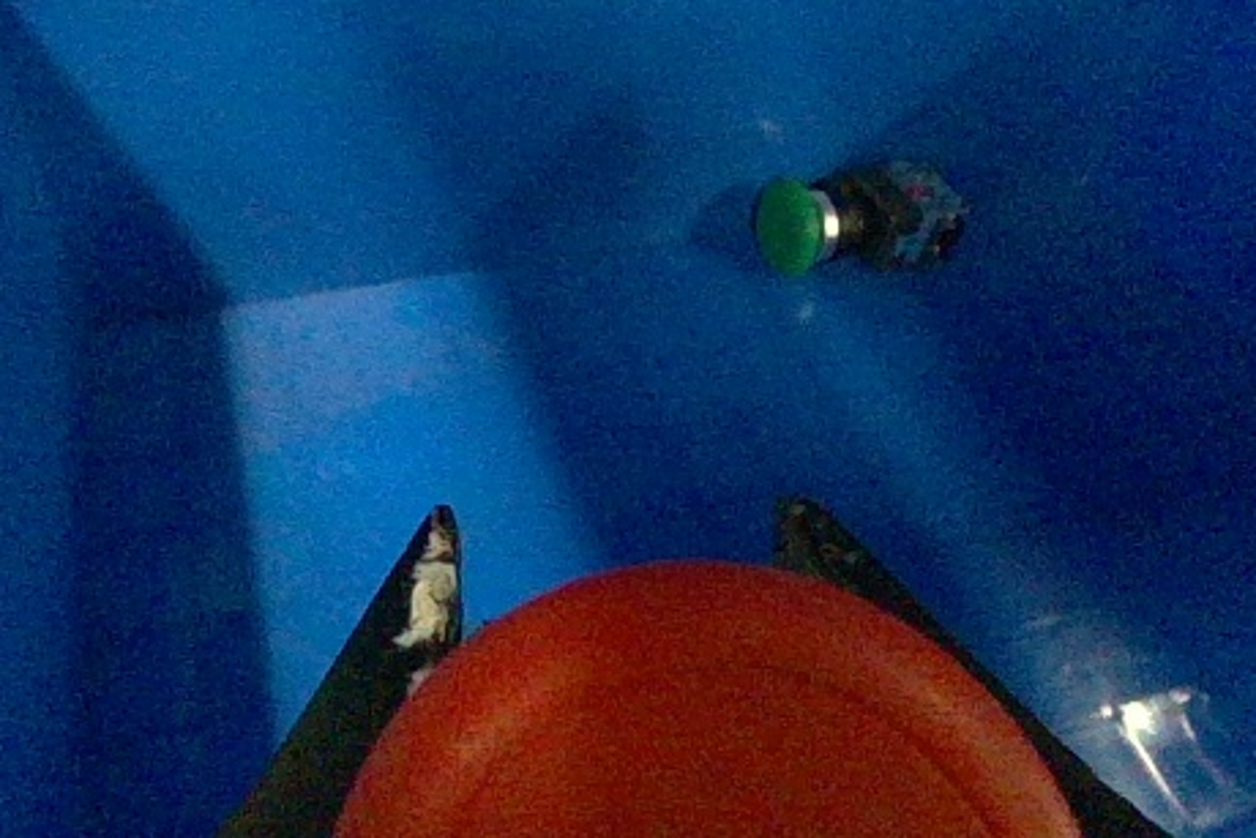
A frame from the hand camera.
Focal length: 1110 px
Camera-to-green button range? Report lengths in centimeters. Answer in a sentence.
In camera coordinates, the green button has a depth of 41.8 cm.
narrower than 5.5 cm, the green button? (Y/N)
Y
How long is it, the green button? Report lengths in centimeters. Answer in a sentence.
The overall length of the green button works out to 8.1 cm.
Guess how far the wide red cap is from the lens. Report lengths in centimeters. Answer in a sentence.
Judging by eye, the wide red cap is 6.1 cm from the camera.
